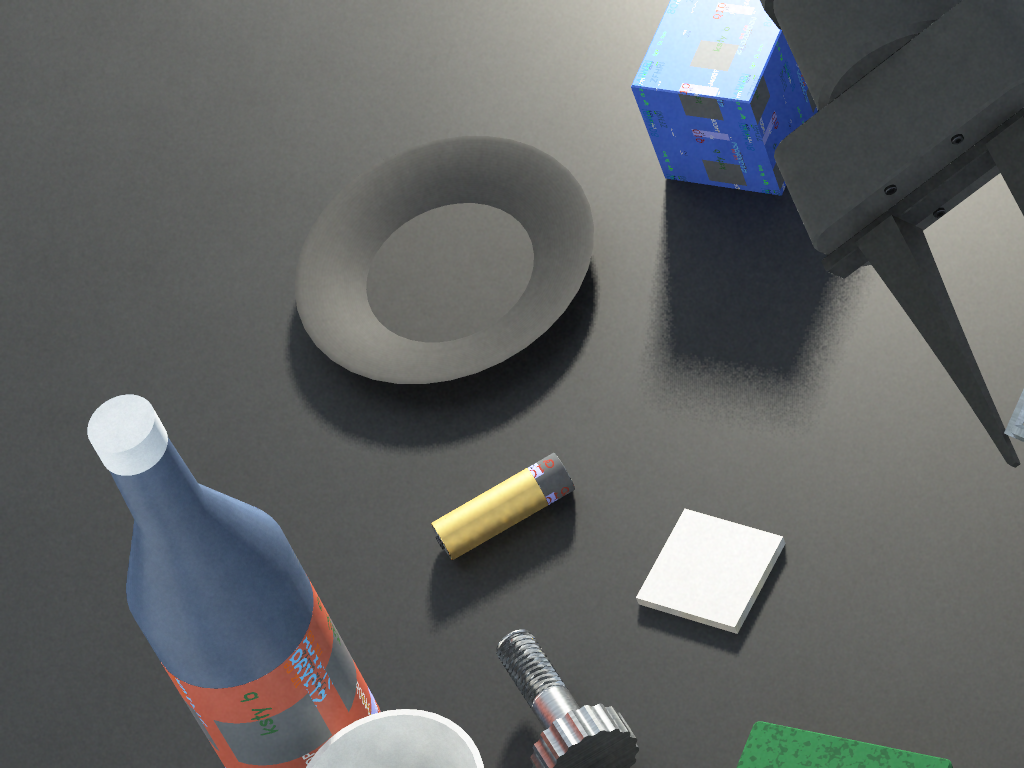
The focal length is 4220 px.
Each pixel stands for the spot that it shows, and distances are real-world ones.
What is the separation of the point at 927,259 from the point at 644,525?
438 mm

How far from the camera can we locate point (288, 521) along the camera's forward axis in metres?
2.110

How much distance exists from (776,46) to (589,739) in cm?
38.9

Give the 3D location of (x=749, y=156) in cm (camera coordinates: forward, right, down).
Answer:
(213.1, 12.0, -11.5)

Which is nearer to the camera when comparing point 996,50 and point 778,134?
point 996,50

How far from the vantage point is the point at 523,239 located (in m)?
2.173

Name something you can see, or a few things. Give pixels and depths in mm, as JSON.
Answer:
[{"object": "battery", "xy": [502, 506], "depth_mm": 2057}, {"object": "bottle", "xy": [226, 604], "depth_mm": 1836}]

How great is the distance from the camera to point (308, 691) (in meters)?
1.895

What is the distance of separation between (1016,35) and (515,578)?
530mm

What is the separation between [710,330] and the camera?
6.926 feet

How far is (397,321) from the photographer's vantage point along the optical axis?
2163 millimetres

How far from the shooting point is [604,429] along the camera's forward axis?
6.864ft

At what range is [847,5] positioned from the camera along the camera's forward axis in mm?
1646

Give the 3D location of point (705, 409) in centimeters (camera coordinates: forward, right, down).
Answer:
(208.3, 9.5, 1.3)

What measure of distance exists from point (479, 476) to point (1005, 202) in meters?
0.296

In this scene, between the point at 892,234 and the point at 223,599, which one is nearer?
the point at 892,234

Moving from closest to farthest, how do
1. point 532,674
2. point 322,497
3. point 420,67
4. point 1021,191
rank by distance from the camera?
point 1021,191
point 532,674
point 322,497
point 420,67

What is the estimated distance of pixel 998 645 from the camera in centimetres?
195.7
